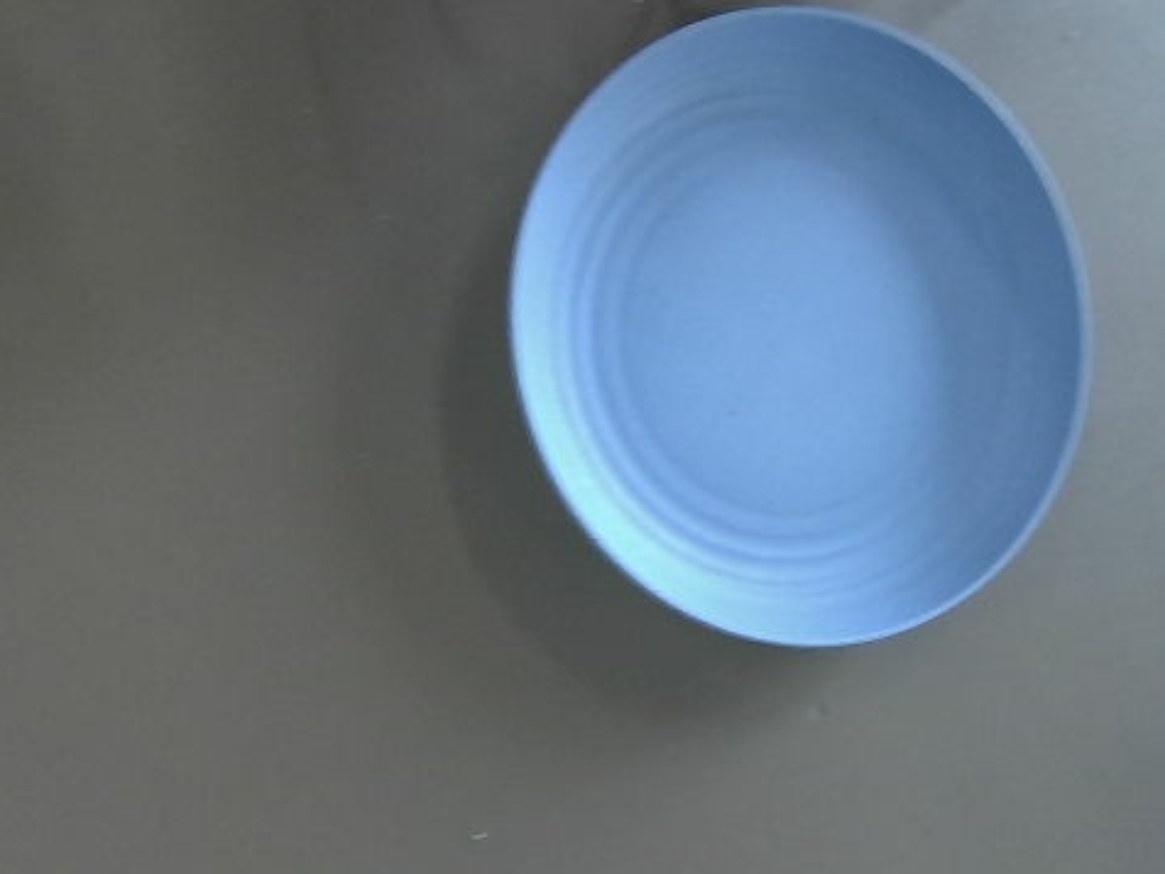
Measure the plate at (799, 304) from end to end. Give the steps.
True size ≈ 22.4 cm
Edge pixels: (799, 8), (799, 645)
Size in pixels = 645 - 8 = 637 px
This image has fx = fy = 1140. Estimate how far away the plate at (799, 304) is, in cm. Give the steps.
Depth = focal length * true size / size in pixels = 1140 * 22.4 / 637 = 40.1 cm
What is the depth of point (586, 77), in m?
0.405
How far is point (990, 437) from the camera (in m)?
0.436
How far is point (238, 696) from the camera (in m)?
0.350
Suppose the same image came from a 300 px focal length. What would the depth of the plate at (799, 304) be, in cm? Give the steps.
Depth = focal length * true size / size in pixels = 300 * 22.4 / 637 = 10.5 cm
